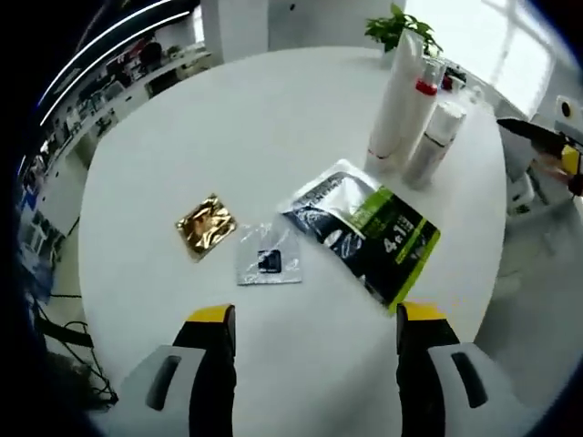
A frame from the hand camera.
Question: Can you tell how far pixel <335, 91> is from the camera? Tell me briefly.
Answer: Estimated at 38.2 cm.

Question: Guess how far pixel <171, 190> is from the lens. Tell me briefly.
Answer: 21.8 cm, roughly.

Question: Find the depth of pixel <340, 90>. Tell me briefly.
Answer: Estimated at 38.8 cm.

